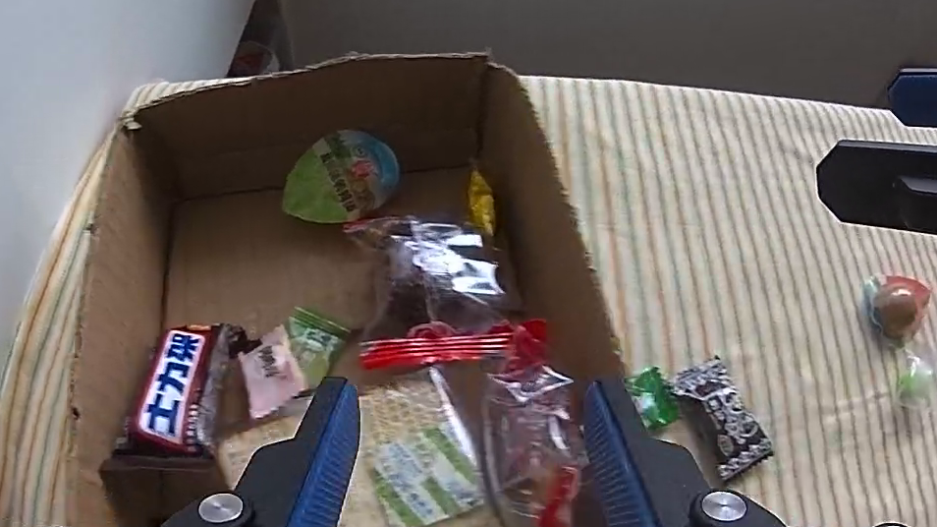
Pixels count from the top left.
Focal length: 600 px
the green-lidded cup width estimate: 48 mm
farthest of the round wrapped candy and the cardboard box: The round wrapped candy
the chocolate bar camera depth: 178 mm
